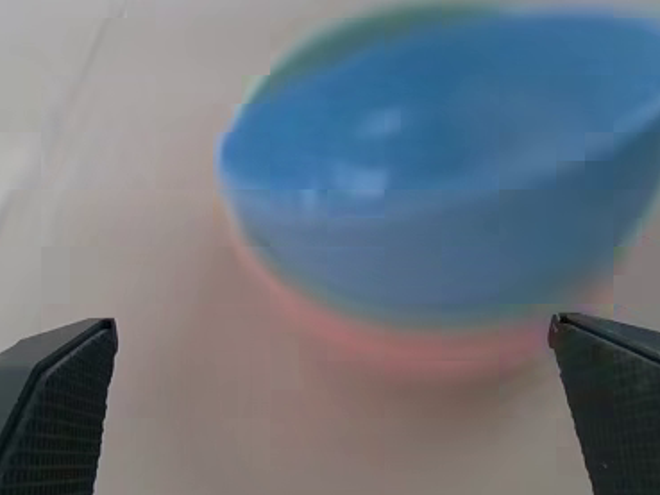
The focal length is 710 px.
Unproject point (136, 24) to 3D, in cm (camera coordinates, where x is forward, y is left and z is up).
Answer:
(43.7, 12.1, 14.0)

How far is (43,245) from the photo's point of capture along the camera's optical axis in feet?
1.008

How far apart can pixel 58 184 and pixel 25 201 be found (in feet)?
0.057

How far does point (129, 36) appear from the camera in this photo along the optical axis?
0.428 m

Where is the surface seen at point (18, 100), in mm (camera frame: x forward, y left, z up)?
(394, 179, 85)

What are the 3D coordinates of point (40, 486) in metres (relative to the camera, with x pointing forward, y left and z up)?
(0.068, 0.029, -0.024)

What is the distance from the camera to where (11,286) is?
0.955ft

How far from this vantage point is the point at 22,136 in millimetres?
369

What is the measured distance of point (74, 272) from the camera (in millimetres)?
293

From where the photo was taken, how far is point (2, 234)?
1.034ft

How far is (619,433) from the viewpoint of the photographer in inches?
3.37

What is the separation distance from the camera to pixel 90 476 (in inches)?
3.39

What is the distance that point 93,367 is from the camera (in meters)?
0.090

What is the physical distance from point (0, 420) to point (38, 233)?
10.64 inches
